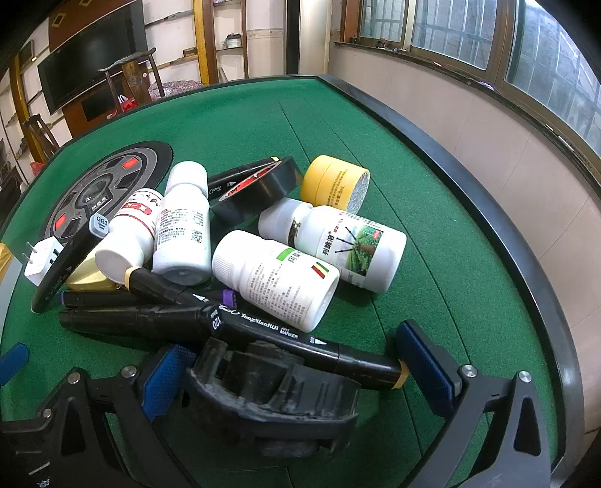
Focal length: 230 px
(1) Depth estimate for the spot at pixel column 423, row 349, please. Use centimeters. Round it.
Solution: 8 centimeters
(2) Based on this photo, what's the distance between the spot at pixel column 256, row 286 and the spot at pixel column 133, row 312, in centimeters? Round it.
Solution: 6 centimeters
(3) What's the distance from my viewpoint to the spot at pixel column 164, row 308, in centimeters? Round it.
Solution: 9 centimeters
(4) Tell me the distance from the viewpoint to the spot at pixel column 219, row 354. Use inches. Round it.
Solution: 3 inches
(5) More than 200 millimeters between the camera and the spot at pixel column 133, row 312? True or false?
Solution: false
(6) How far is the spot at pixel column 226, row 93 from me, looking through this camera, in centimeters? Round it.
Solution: 40 centimeters
